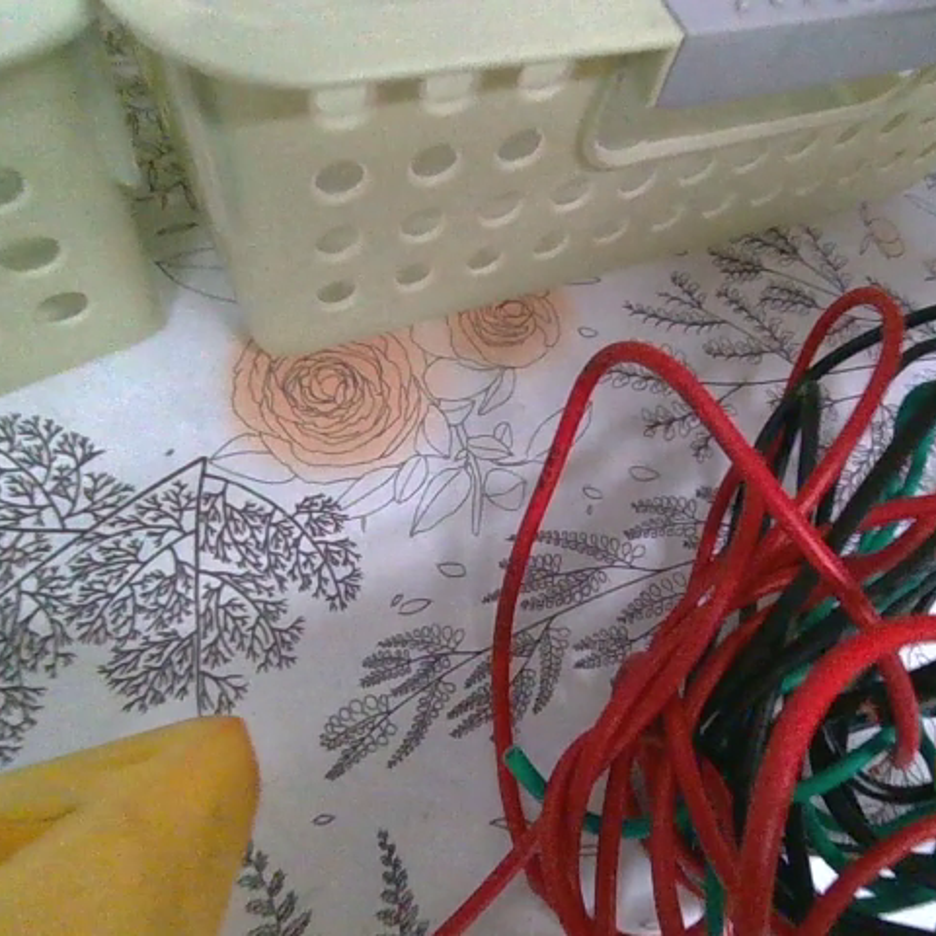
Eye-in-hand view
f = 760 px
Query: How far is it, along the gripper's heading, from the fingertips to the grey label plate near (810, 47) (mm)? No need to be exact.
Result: 58 millimetres
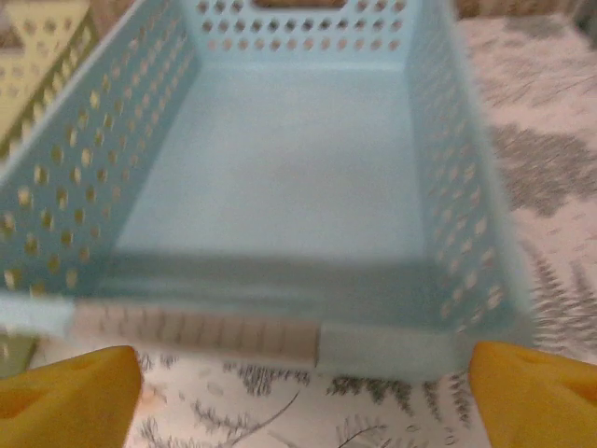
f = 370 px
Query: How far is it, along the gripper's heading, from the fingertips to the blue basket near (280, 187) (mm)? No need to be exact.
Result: 168 millimetres
